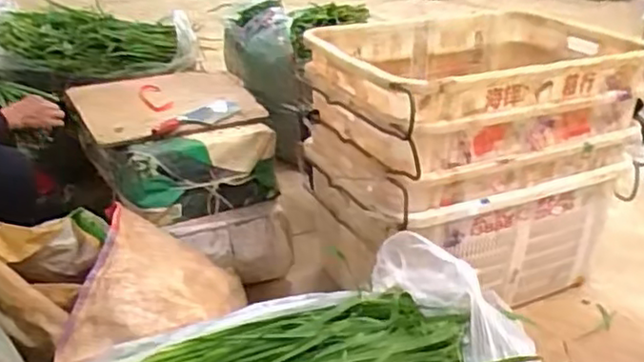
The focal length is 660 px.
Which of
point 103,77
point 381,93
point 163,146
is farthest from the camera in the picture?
point 103,77

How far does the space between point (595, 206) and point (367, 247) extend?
576 millimetres

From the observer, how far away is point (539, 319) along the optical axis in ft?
5.183

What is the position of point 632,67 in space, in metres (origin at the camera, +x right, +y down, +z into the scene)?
(0.644, -0.236, 1.378)

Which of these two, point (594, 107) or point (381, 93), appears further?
point (594, 107)

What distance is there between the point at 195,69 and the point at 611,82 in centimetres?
134.4

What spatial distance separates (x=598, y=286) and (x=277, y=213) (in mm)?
857

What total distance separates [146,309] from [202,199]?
473 mm

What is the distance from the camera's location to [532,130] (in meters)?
1.347

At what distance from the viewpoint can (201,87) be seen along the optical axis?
2045mm

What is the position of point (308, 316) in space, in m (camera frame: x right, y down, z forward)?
(-0.018, 0.182, 0.888)

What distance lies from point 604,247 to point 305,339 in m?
1.320

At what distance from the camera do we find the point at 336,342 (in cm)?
84.6

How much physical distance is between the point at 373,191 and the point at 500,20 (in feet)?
2.247

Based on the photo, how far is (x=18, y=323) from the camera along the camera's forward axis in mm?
1170

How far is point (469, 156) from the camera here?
1311 millimetres

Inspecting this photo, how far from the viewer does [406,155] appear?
4.029 feet

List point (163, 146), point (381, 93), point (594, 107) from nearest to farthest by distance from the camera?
1. point (381, 93)
2. point (594, 107)
3. point (163, 146)

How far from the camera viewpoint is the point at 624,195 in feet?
5.562

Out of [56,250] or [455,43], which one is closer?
[56,250]

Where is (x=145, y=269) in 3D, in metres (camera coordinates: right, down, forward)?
(-0.330, 0.164, 1.238)

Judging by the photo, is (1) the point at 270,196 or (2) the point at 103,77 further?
(2) the point at 103,77

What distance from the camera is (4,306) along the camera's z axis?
1.190 m
